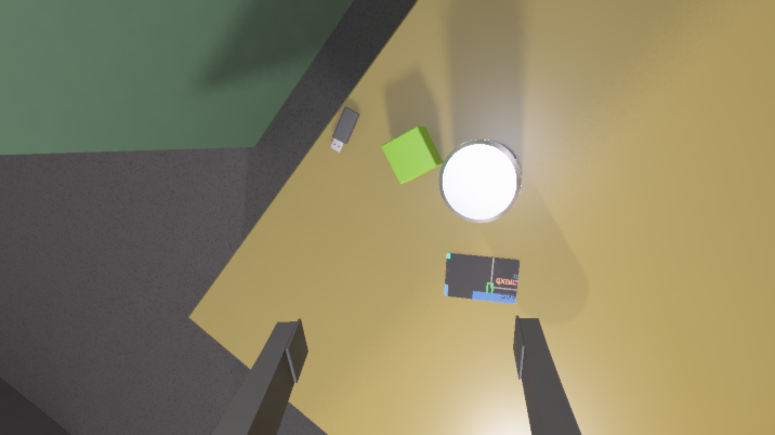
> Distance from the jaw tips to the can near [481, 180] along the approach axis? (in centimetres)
26.9 cm.
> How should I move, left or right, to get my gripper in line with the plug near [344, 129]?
Left.
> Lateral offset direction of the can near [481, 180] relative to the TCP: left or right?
Right.
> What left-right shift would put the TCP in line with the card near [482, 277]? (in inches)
Right by 2.1 in.
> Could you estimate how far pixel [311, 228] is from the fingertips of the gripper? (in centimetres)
44.7 cm.
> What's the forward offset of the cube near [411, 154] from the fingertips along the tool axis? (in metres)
0.349 m.
